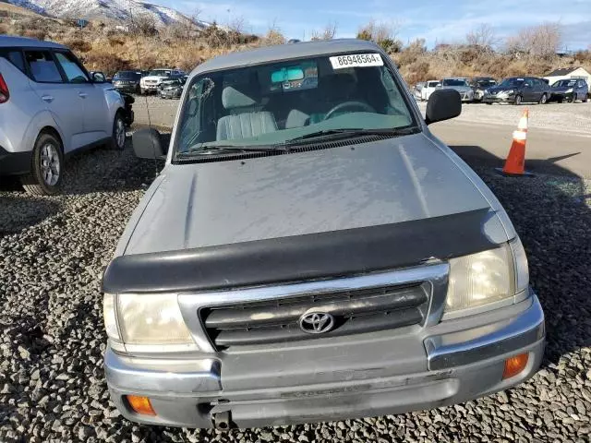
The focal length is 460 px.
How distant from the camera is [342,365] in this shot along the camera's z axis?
5.74ft

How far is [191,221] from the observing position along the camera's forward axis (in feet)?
6.88

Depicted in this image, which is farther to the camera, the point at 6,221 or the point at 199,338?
the point at 6,221

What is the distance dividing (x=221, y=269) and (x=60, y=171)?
5.47 meters

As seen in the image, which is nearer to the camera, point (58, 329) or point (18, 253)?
point (58, 329)

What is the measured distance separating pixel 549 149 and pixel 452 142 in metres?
1.87

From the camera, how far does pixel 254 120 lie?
3.15 metres

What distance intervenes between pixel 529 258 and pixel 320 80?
222cm

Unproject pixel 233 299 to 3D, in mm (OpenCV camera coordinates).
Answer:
(-236, 296, 1728)

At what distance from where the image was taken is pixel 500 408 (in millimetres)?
2283

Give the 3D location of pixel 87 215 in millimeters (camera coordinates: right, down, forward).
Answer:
(-2463, -71, 5391)

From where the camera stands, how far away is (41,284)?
149 inches

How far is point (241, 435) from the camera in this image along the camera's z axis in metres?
2.23

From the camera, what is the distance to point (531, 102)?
84.0ft

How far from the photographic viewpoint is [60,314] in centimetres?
333

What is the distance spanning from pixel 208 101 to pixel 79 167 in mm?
5067

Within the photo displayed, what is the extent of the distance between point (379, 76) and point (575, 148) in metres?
7.94

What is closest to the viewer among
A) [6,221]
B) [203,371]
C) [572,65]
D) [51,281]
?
[203,371]

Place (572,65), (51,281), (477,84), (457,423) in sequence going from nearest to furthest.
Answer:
(457,423) → (51,281) → (477,84) → (572,65)

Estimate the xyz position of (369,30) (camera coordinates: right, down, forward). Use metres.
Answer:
(9.62, -24.68, 59.00)

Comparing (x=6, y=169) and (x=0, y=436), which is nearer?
(x=0, y=436)

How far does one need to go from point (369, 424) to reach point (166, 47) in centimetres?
5473

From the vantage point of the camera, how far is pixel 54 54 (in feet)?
22.0
